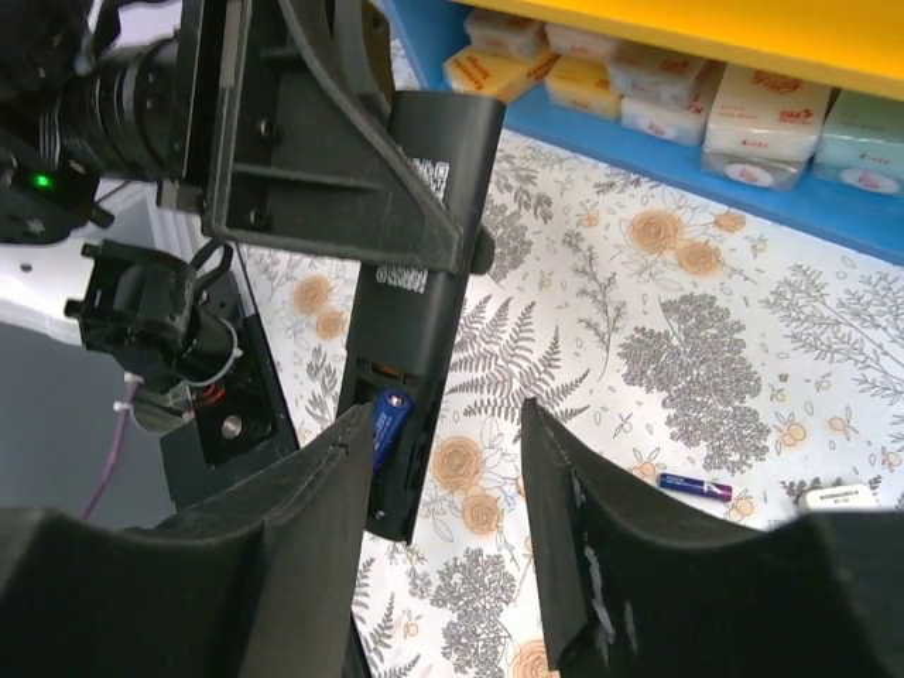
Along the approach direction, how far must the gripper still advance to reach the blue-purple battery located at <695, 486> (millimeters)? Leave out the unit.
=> 76
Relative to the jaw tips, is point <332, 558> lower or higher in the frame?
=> lower
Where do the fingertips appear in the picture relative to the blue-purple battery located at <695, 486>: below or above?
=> above
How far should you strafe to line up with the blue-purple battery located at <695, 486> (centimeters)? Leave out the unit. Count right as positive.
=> 15.6
